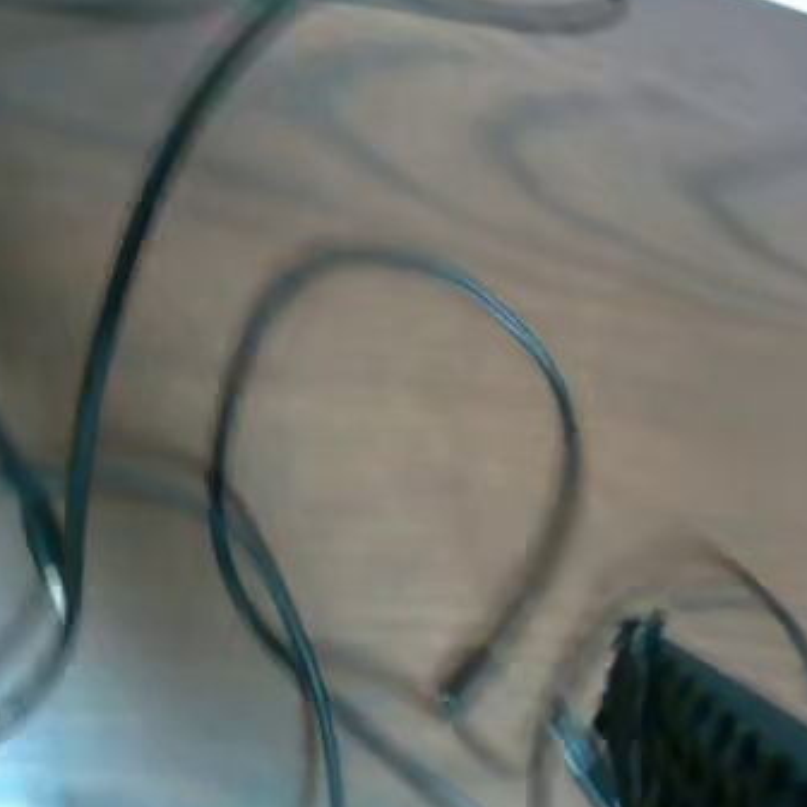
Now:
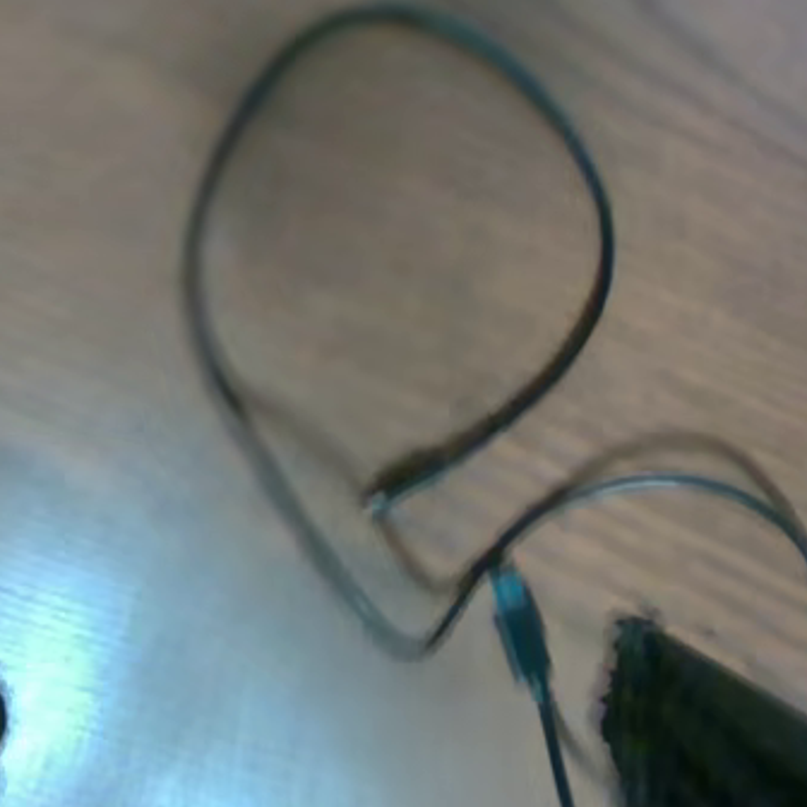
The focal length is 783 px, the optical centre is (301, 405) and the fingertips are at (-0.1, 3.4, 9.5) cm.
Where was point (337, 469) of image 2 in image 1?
[404, 690]
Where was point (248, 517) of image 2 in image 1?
[340, 771]
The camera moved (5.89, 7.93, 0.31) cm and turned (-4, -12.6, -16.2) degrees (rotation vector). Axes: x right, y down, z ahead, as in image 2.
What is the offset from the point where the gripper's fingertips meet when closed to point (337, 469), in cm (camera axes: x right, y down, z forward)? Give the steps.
Same point in image 1: (404, 690)
Lens distortion: small
With the camera's turn undone = (404, 690) rotated by (4, 12.6, 16.2) degrees = (500, 683)
Parallax in y = 683 - 469 = 214 px
Pixels from centre = 683 - 405 = 278 px
Depth = (focal length * move down - pixels from centre * move ahead) / parallax = (783 * 7.93 - 278 * 0.31) / 214 = (6209.19 - 86.18) / 214 = 6123.01 / 214 = 28.6 cm
Right of the camera = (x - centre x) * depth / focal length = (337 - 301) * 28.6 / 783 = 1.3 cm
Down from the camera = (y - centre y) * depth / focal length = (469 - 405) * 28.6 / 783 = 2.3 cm
From the fingertips = (right, down, depth) - fingertips = (1.3, 2.3, 28.6) - (-0.1, 3.4, 9.5) = (1.4, -1.1, 19.1) cm
Is that point where the fingertips would close? no
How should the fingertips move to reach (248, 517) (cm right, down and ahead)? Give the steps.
Same point in image 1: (340, 771)
Lens distortion: small
With the camera's turn undone = (340, 771) rotated by (4, 12.6, 16.2) degrees = (414, 734)
Parallax in y = 734 - 517 = 217 px
Pixels from centre = 734 - 405 = 329 px
Depth = (focal length * move down - pixels from centre * move ahead) / parallax = (783 * 7.93 - 329 * 0.31) / 217 = (6209.19 - 101.99) / 217 = 6107.2 / 217 = 28.1 cm
Right of the camera = (x - centre x) * depth / focal length = (248 - 301) * 28.1 / 783 = -1.9 cm
Down from the camera = (y - centre y) * depth / focal length = (517 - 405) * 28.1 / 783 = 4.0 cm
From the fingertips = (right, down, depth) - fingertips = (-1.9, 4.0, 28.1) - (-0.1, 3.4, 9.5) = (-1.8, 0.6, 18.6) cm
Is that point where the fingertips would close? no
